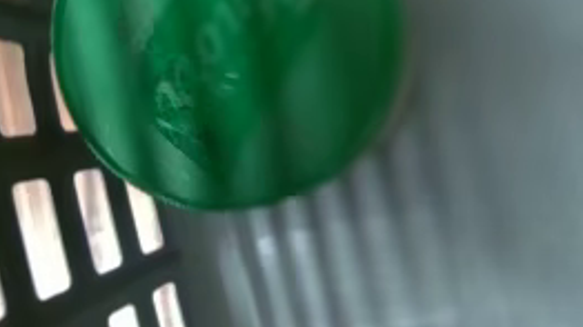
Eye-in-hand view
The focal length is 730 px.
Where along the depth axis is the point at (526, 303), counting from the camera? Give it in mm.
It's 210 mm away.

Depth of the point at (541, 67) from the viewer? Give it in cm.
About 20.5 cm from the camera.

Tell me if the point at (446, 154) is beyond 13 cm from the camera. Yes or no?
yes

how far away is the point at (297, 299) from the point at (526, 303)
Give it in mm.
Best guess: 69 mm.

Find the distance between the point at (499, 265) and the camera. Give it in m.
Around 0.211 m.

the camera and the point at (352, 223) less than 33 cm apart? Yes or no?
yes

